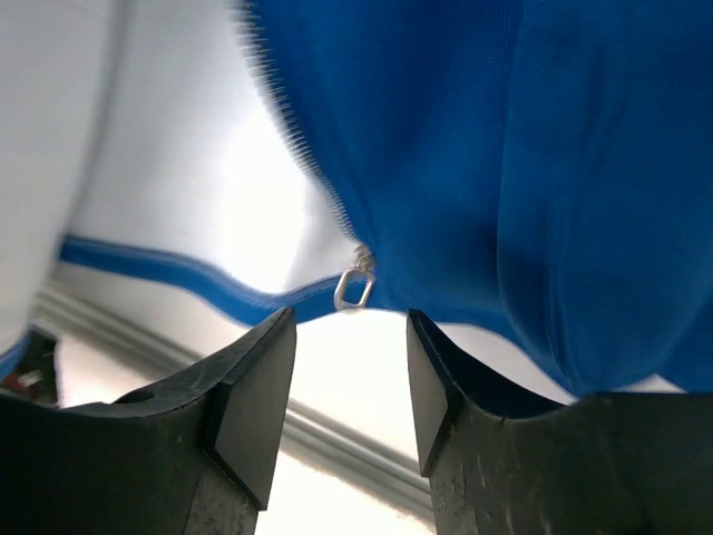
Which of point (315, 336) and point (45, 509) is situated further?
point (315, 336)

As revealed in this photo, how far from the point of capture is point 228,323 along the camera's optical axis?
270mm

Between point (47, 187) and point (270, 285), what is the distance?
119mm

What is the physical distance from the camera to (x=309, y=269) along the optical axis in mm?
231

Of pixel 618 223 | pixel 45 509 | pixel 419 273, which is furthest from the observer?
pixel 419 273

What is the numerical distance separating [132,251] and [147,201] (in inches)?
1.58

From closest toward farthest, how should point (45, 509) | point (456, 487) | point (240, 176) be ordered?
1. point (45, 509)
2. point (456, 487)
3. point (240, 176)

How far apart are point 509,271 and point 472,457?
86 millimetres

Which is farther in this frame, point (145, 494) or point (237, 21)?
point (237, 21)

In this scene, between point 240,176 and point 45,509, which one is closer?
point 45,509

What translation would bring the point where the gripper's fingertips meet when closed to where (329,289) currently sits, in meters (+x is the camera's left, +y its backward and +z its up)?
(0.013, -0.075, 0.006)

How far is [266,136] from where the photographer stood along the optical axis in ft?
0.670

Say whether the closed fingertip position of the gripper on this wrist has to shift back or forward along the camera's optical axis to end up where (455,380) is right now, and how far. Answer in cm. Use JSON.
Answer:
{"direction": "back", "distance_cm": 6.3}

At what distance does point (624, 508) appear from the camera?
3.2 cm

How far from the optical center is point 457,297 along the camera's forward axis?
6.89 inches

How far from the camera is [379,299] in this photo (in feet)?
0.699

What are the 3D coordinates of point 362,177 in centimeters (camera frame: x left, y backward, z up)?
(0.1, -15.4, 3.0)

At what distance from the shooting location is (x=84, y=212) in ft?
0.879

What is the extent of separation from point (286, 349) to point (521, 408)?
3.30 inches

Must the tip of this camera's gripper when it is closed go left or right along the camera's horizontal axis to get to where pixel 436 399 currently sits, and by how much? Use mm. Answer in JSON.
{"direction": "right", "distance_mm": 20}

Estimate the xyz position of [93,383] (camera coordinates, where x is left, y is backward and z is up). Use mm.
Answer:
(216, -342, -95)

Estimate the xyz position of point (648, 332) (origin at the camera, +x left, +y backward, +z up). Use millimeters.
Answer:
(-85, -130, -21)

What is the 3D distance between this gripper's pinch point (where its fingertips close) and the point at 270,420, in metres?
0.045

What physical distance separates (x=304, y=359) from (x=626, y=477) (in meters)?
0.240

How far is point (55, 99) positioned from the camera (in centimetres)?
19.5

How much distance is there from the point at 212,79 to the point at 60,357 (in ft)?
0.894

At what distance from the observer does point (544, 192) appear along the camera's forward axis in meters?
0.119
